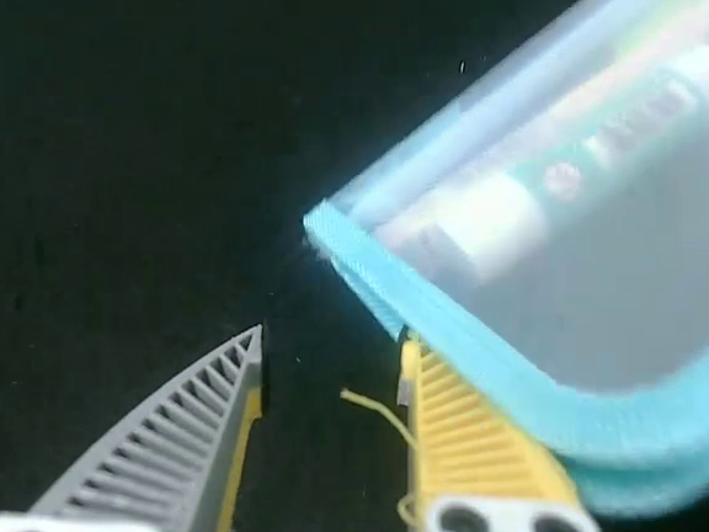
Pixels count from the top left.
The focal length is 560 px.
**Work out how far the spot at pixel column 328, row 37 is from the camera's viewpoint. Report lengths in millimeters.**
The camera is 236 millimeters from the spot at pixel column 328, row 37.

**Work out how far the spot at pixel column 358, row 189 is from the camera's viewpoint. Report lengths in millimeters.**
The camera is 209 millimeters from the spot at pixel column 358, row 189.

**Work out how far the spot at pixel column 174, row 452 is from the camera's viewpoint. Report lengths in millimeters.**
The camera is 92 millimeters from the spot at pixel column 174, row 452.

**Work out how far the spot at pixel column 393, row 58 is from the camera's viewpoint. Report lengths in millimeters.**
The camera is 229 millimeters from the spot at pixel column 393, row 58.

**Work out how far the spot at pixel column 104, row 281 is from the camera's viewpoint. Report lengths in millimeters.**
The camera is 206 millimeters from the spot at pixel column 104, row 281.

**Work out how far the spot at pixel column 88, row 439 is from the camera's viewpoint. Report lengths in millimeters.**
The camera is 186 millimeters from the spot at pixel column 88, row 439.

